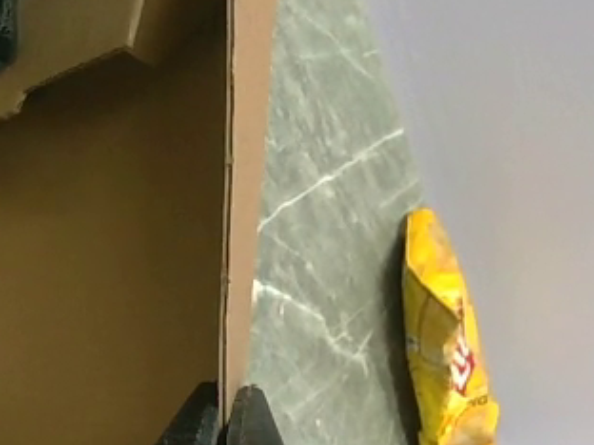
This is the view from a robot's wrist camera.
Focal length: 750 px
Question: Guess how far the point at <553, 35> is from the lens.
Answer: Around 56 cm

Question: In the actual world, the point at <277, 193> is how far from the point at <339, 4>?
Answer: Around 18 cm

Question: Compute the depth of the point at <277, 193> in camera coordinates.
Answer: Around 44 cm

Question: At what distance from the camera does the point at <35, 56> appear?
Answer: Around 17 cm

